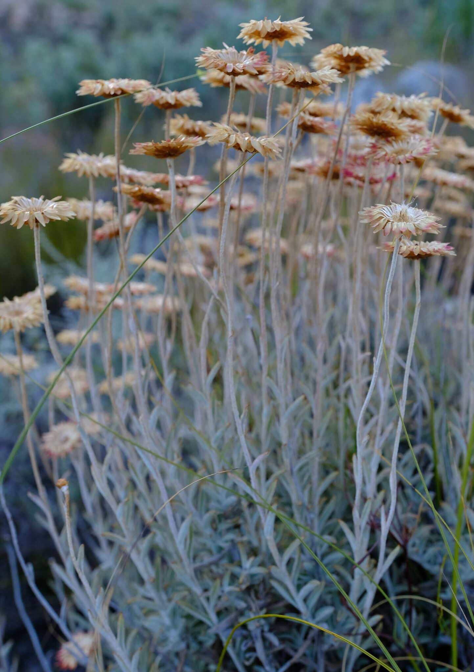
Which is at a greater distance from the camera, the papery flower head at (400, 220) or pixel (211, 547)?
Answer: pixel (211, 547)
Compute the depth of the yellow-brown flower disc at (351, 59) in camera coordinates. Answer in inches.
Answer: about 15 inches
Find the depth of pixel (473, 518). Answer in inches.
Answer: about 17 inches
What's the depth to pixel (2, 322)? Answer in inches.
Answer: about 16 inches
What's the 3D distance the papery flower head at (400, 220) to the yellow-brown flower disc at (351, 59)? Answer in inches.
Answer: about 4 inches
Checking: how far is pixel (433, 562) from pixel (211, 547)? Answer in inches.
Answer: about 5 inches
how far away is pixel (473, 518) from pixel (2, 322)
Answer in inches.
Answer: about 10 inches
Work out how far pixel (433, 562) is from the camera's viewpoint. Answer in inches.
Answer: about 18 inches
